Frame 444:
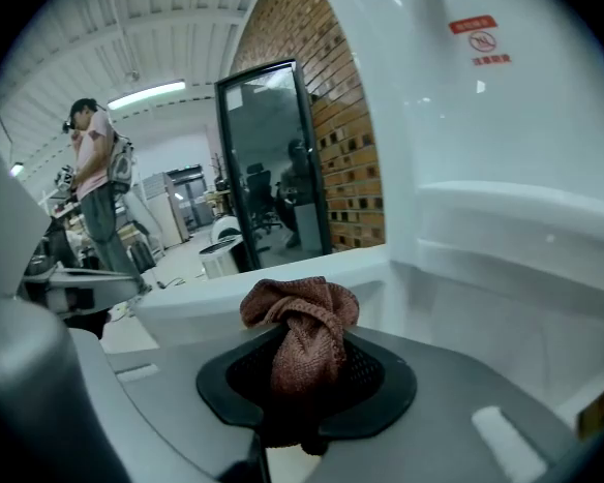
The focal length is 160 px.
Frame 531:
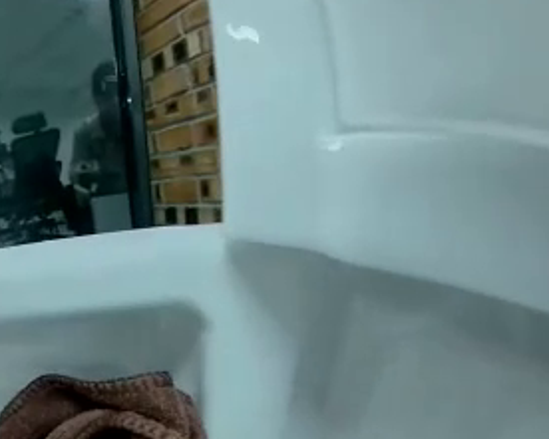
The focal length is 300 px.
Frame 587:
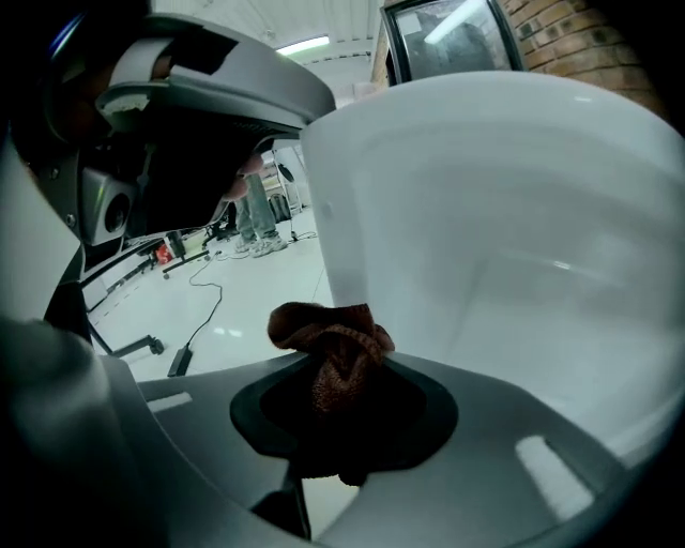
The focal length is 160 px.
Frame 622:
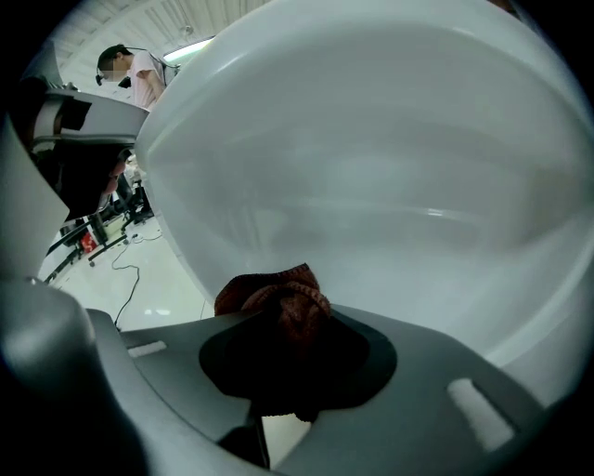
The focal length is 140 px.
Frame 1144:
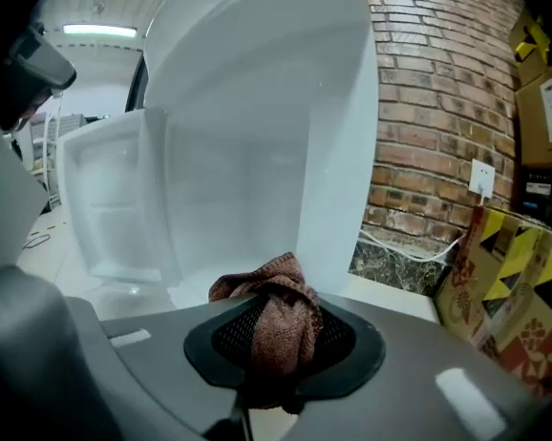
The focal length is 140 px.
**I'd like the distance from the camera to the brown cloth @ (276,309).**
8.6cm.

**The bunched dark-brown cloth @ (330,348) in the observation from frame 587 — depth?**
7.4cm.

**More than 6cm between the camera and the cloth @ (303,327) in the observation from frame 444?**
Yes.

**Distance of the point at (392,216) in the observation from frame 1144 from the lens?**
33.4cm.

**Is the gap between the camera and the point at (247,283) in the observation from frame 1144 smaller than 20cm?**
Yes.

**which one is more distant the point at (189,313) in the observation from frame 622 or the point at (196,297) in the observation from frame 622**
The point at (196,297) in the observation from frame 622.

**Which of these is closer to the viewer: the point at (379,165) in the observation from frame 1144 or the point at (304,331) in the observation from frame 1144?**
The point at (304,331) in the observation from frame 1144.

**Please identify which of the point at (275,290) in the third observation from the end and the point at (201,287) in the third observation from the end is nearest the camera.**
The point at (275,290) in the third observation from the end.

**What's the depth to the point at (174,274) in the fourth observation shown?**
50.5cm.

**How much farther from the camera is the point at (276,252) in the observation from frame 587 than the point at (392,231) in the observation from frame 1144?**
82.1cm.

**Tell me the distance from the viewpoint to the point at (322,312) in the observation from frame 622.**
7.9cm.

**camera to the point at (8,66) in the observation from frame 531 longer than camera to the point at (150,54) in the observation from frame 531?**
No.

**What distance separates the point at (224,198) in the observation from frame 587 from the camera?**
9.5cm.

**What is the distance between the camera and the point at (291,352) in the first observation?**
8.2cm.

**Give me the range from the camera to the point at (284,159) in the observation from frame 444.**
56.1cm.

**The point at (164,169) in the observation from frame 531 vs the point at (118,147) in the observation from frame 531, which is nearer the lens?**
The point at (118,147) in the observation from frame 531.

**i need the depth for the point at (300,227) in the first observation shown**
63.8cm.

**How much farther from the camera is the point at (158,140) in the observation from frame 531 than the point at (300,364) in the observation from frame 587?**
63.9cm.

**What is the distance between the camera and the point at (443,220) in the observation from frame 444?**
7.1cm.

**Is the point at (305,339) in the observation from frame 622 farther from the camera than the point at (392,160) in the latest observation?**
No.

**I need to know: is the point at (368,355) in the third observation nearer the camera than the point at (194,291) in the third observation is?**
Yes.

